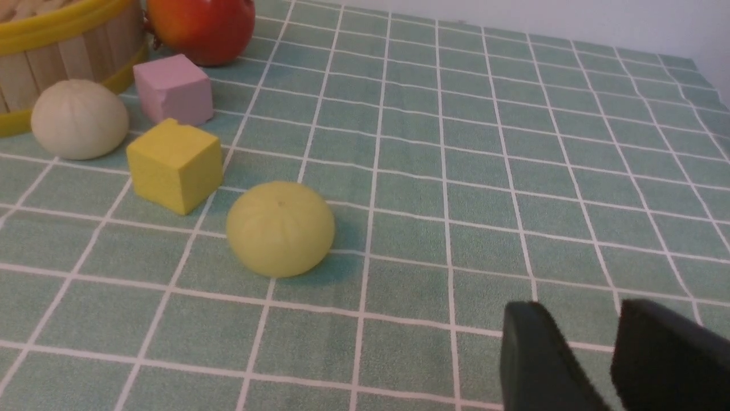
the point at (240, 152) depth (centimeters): 34.4
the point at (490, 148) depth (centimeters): 38.9
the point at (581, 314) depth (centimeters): 28.5
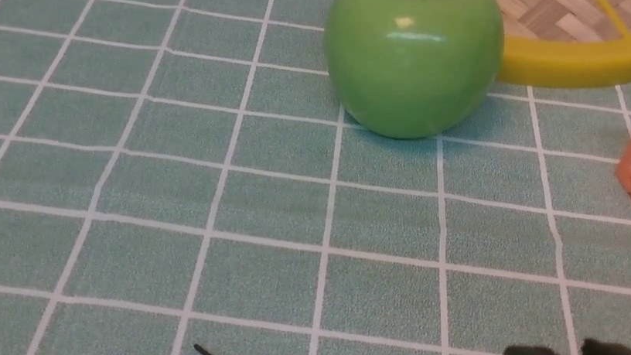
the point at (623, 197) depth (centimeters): 31.9
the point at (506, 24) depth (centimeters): 37.1
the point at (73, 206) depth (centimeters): 27.9
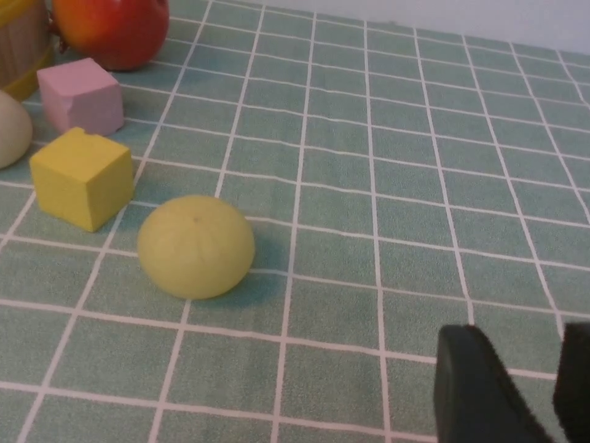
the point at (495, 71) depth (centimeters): 50.4
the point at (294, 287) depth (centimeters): 28.7
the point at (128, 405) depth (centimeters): 22.9
